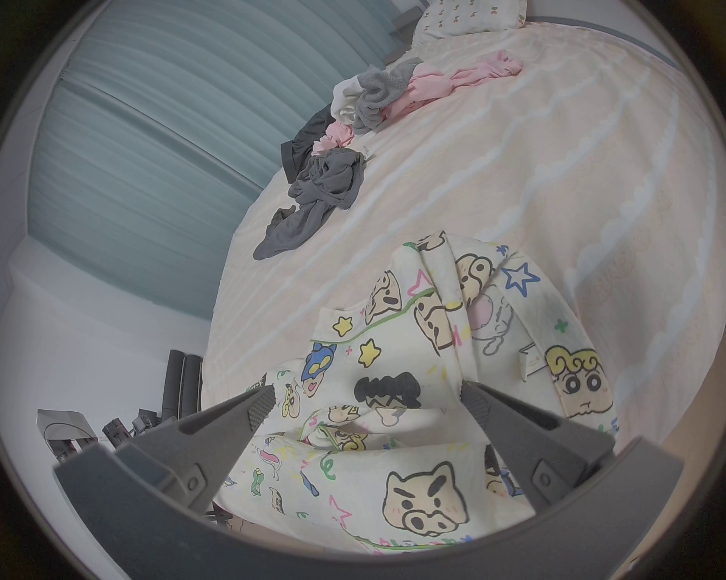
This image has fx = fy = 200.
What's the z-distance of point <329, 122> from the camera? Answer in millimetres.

435 millimetres.

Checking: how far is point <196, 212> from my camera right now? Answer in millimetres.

1177 millimetres.

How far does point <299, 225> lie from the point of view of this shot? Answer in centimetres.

33.3 centimetres.

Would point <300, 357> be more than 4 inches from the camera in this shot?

Yes.

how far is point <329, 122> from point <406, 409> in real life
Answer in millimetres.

643 millimetres.

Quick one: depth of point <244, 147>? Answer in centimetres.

101.3 centimetres.

